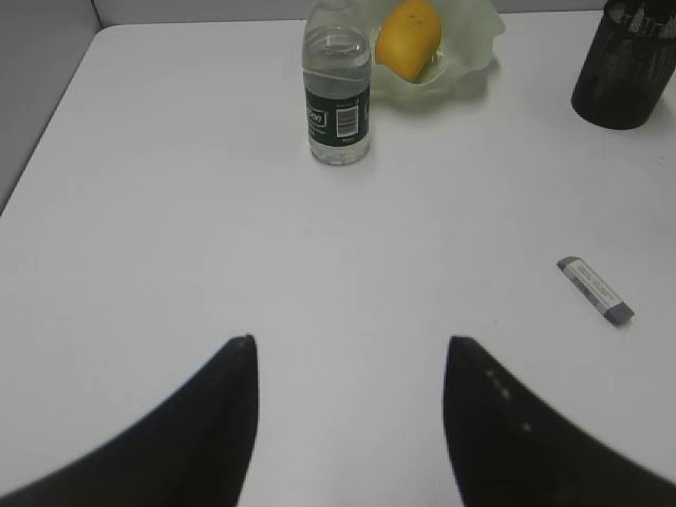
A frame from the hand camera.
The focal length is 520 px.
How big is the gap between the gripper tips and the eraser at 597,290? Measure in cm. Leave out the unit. 33.3
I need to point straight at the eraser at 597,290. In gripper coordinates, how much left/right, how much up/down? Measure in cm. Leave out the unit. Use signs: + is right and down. [19.0, 10.4]
